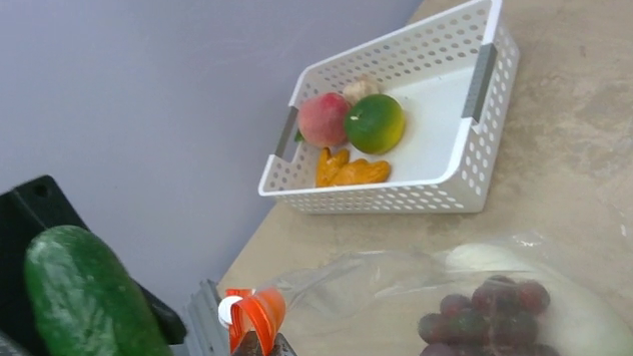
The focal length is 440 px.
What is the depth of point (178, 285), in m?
0.762
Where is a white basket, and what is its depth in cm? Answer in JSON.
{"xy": [443, 63], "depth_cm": 52.3}
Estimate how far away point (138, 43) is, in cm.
55.7
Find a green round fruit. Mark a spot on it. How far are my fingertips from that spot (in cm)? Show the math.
Where the fingertips would meet: at (265, 339), depth ≈ 14.6 cm
Green round fruit: at (375, 121), depth ≈ 52.7 cm
Forward = object depth − fingertip depth = 52.7 − 14.6 = 38.1 cm
Right of the fingertips ≈ 12.7 cm
Down from the fingertips ≈ -16.9 cm
Total distance = √(forward² + right² + down²) = √(38.1² + 12.7² + (-16.9)²) = 43.6 cm
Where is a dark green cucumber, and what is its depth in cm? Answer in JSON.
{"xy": [94, 321], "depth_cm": 16.8}
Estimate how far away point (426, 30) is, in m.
0.488
